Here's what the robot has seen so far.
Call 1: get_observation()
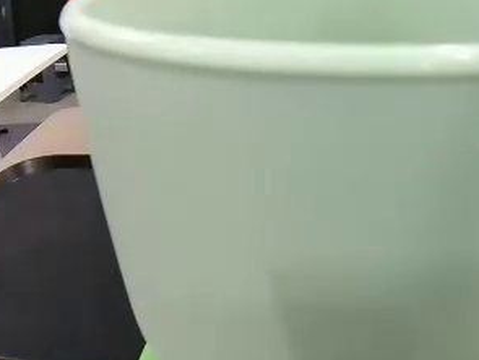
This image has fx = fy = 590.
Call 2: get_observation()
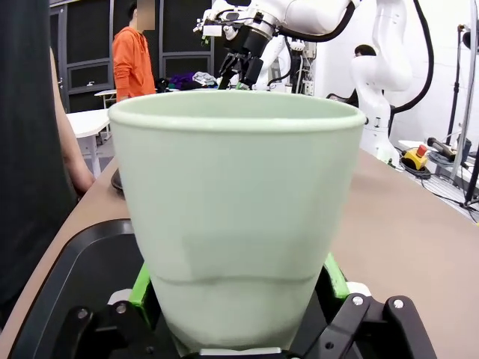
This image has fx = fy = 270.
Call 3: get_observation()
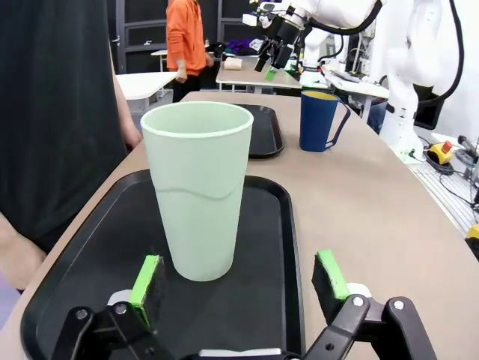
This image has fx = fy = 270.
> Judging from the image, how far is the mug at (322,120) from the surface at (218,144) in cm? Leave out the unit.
39
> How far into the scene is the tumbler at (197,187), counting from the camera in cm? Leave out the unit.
19
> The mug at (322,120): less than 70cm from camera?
yes
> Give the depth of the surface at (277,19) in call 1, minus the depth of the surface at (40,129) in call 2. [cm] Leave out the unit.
-16
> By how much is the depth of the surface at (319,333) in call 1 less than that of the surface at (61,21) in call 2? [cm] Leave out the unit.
322
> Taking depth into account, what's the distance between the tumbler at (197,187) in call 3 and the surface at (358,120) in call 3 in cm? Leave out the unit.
74
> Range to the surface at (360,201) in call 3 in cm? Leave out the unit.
40
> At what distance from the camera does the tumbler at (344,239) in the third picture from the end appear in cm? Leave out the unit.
6
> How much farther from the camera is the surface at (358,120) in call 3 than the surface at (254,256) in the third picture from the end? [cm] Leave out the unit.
71
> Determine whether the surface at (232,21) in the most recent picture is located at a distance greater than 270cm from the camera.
yes
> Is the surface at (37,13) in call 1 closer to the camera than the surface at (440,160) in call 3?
no
